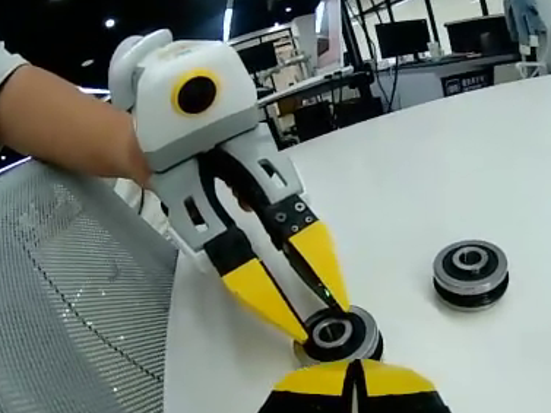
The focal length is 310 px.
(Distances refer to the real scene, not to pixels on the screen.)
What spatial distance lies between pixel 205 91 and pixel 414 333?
0.156m

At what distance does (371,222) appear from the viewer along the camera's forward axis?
24.9cm

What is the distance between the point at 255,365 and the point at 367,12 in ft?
17.297

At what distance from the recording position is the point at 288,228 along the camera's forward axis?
15.9cm

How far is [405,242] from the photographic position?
0.206m

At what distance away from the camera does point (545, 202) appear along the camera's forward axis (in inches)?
6.79

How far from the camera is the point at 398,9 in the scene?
140.84 inches

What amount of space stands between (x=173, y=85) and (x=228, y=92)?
0.028 metres

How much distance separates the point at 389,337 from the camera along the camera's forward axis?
14.0 cm

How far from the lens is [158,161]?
0.508ft

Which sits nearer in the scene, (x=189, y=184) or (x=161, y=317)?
(x=189, y=184)

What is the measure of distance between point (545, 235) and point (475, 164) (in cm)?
14.9

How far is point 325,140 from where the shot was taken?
22.76 inches

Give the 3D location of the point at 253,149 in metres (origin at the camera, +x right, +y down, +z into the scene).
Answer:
(-0.013, -0.033, 0.177)

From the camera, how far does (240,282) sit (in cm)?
14.7

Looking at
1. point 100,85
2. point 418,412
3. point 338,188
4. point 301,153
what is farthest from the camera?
point 100,85

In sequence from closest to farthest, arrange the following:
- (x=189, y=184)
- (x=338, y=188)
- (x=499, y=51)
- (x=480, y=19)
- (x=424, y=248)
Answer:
(x=189, y=184) → (x=424, y=248) → (x=338, y=188) → (x=499, y=51) → (x=480, y=19)

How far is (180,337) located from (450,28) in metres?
3.531

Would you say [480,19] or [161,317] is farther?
[480,19]

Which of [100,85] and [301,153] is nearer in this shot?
[301,153]

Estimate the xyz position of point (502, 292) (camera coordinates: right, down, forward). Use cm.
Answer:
(11.3, 4.5, 12.2)

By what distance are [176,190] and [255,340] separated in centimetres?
9.9

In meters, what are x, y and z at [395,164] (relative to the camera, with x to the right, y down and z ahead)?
(0.143, -0.052, 0.351)
